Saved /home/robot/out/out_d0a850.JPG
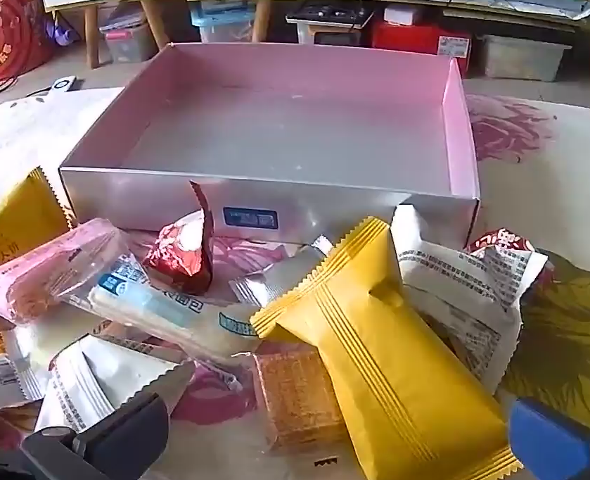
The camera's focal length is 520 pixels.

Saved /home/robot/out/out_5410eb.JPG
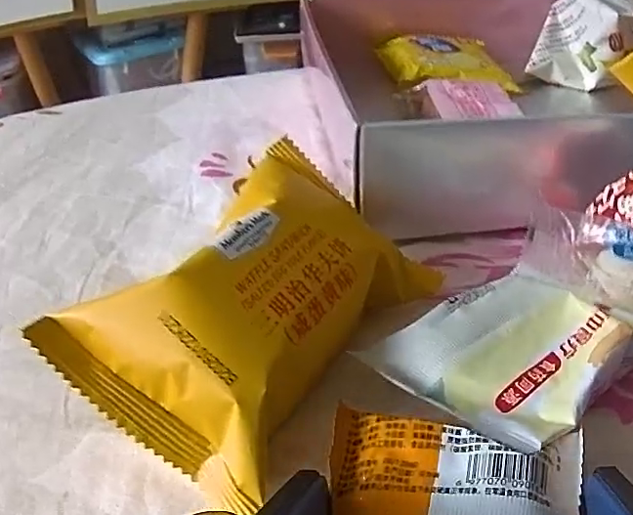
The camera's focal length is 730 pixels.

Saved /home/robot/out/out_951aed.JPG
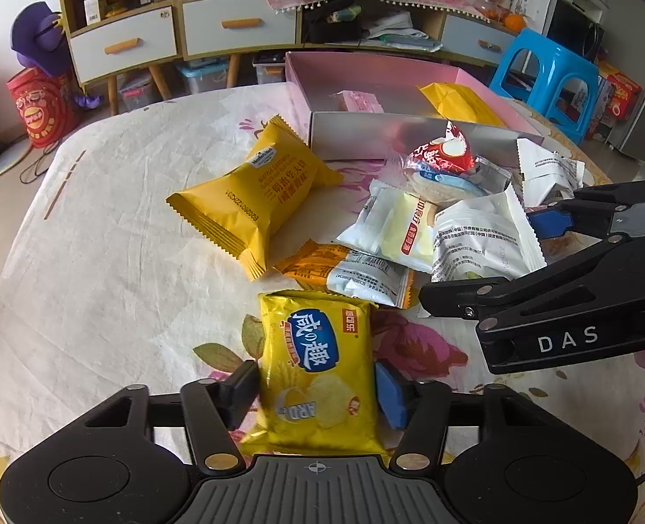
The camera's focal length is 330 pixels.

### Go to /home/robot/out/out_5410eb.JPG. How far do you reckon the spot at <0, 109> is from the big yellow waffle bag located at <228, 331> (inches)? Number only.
44.8

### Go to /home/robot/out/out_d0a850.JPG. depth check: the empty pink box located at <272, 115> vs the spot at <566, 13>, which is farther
spot at <566, 13>

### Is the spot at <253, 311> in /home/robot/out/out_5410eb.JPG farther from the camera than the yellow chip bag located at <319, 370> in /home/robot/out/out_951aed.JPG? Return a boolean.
true

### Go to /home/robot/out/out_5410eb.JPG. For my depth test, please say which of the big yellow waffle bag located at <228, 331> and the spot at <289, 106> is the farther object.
spot at <289, 106>

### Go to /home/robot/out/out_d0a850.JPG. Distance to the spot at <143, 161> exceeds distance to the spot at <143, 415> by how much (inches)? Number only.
10.5

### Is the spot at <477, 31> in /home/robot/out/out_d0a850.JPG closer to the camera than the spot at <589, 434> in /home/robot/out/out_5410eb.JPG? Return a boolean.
false

